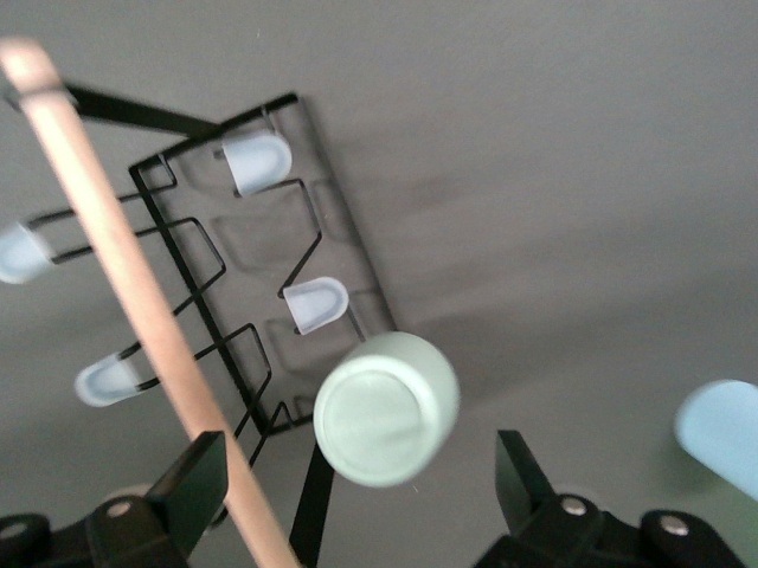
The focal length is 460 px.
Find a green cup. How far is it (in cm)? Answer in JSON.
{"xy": [386, 408], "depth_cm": 19.6}
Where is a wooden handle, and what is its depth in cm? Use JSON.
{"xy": [142, 296], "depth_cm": 16.6}
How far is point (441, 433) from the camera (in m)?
0.20
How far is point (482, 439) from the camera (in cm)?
38.0
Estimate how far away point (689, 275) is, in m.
0.35
